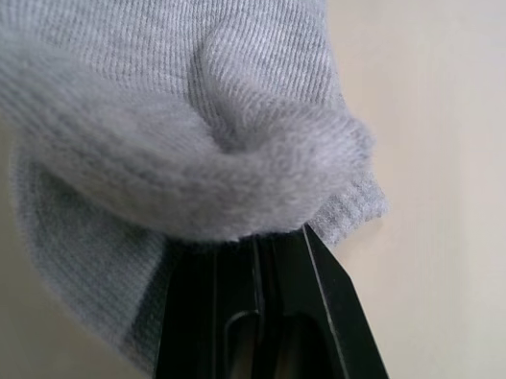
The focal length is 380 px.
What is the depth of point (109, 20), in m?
0.09
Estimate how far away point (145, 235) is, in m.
0.07
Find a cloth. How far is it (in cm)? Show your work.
Location: (162, 81)
Endpoints: (12, 184), (339, 88)
Span in pixels = √((339 − 12)² + (184 − 88)²) = 341 px
Actual span ≈ 8.0 cm
Distance from the camera = focal length × actual span ÷ span in pixels = 380 × 8.0 ÷ 341 = 8.9 cm
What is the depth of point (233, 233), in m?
0.07
